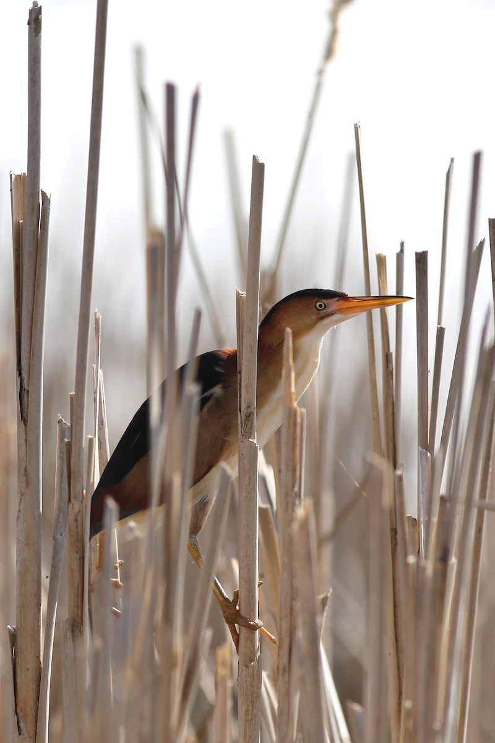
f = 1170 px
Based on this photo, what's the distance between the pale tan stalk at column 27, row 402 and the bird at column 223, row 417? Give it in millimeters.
~184 mm.

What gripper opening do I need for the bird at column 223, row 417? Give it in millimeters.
~64 mm.

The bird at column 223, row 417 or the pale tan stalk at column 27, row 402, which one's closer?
The pale tan stalk.

